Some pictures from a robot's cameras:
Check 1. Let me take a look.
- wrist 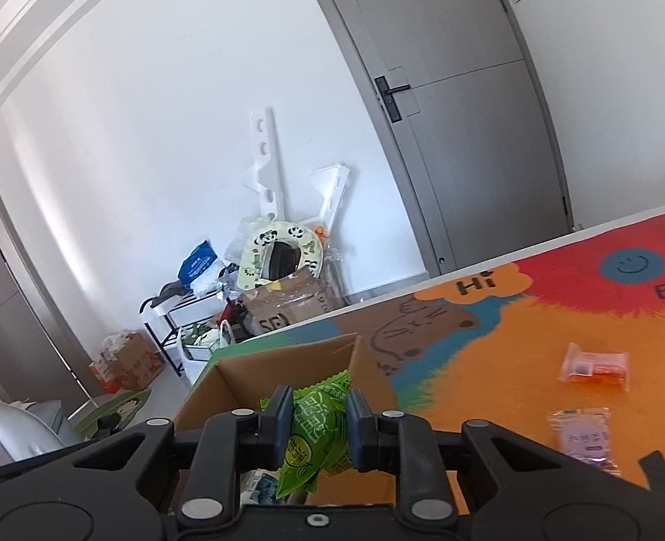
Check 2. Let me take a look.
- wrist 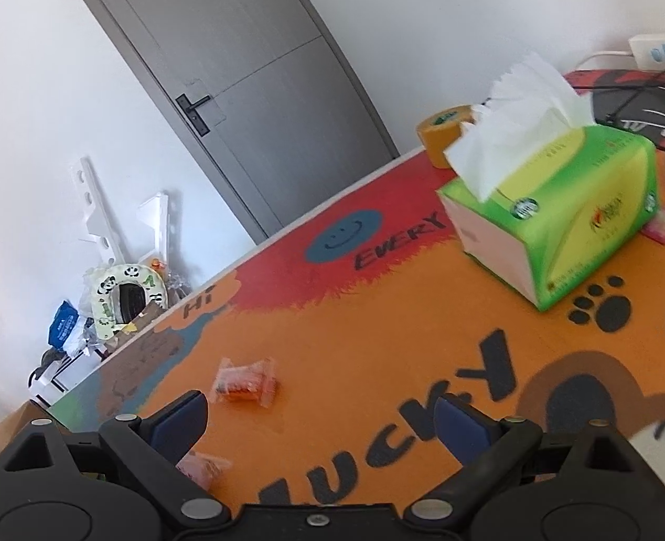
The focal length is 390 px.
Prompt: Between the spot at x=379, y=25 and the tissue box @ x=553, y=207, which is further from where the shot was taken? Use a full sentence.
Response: Given the tissue box @ x=553, y=207 and the spot at x=379, y=25, the farther one from the lens is the spot at x=379, y=25.

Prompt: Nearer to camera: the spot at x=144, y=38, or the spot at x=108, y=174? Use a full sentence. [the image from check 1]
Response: The nearer to the camera, of the spot at x=144, y=38 and the spot at x=108, y=174, is the spot at x=144, y=38.

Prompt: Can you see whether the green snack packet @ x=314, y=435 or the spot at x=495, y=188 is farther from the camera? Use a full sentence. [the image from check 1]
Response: For the green snack packet @ x=314, y=435 versus the spot at x=495, y=188, the deeper object is the spot at x=495, y=188.

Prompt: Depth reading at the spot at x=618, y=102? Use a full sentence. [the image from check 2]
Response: Along the camera's viewing axis, the spot at x=618, y=102 is 1.2 ft out.

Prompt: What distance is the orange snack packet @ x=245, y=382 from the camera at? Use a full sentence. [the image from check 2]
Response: The estimated depth of the orange snack packet @ x=245, y=382 from the camera is 0.9 ft.

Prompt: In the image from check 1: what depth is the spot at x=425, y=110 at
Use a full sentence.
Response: Along the camera's viewing axis, the spot at x=425, y=110 is 5.7 ft out.

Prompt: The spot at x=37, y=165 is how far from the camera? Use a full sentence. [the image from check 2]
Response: The range from the camera to the spot at x=37, y=165 is 5.0 ft.

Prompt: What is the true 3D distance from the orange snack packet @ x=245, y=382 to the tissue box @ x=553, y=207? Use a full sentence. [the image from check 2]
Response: The direct distance between the orange snack packet @ x=245, y=382 and the tissue box @ x=553, y=207 works out to 0.8 ft.

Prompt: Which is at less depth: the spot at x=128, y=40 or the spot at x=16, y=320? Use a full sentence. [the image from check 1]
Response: Of the spot at x=128, y=40 and the spot at x=16, y=320, the lower depth value goes to the spot at x=128, y=40.

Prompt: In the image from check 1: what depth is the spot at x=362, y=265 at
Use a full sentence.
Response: The range from the camera to the spot at x=362, y=265 is 6.8 ft.

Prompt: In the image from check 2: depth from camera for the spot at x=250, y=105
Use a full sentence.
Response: From the lens, the spot at x=250, y=105 is about 5.7 ft away.

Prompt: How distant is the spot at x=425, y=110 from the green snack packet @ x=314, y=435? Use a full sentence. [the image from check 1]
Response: The green snack packet @ x=314, y=435 and the spot at x=425, y=110 are 6.1 ft apart.

